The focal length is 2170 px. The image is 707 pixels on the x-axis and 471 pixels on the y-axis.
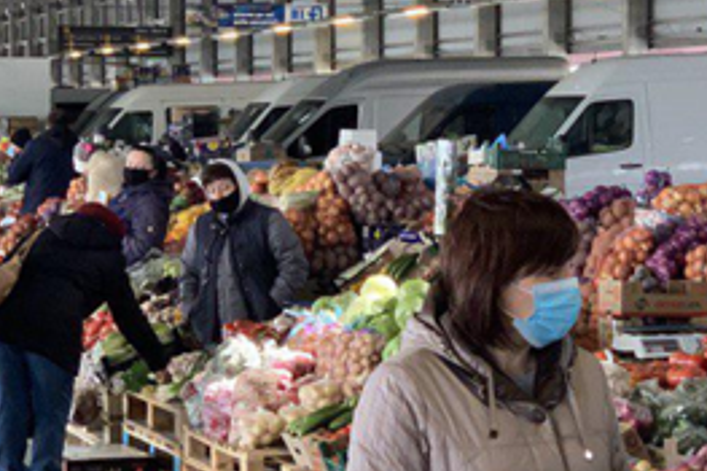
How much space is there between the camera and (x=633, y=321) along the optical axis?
926 centimetres

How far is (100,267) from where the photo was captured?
9.65 metres

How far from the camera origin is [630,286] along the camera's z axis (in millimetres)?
9170

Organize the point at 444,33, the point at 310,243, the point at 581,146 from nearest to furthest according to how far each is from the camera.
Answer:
the point at 310,243
the point at 581,146
the point at 444,33

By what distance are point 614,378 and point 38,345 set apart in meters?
3.10

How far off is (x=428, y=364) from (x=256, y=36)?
144 ft

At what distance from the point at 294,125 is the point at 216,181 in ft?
38.6

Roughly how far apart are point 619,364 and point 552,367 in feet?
16.2

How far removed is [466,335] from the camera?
331 centimetres

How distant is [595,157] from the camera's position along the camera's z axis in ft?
57.4

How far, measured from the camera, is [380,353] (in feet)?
28.3

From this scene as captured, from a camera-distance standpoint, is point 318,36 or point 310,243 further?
point 318,36

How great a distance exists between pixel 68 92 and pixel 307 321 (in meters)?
26.0

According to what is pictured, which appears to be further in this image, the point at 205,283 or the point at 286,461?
the point at 205,283

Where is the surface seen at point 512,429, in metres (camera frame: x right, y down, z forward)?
(0.24, 0.29, 3.26)

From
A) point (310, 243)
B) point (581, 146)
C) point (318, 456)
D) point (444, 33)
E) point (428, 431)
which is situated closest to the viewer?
point (428, 431)

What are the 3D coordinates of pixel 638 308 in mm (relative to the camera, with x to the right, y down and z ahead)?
(1221, 309, 9247)

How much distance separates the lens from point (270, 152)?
18.3m

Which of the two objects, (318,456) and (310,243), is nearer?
(318,456)

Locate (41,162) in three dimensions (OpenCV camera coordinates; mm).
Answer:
(-2469, -570, 17501)

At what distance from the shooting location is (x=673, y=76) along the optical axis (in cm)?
1741

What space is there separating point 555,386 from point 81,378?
852cm

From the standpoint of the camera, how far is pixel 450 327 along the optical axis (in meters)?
3.33
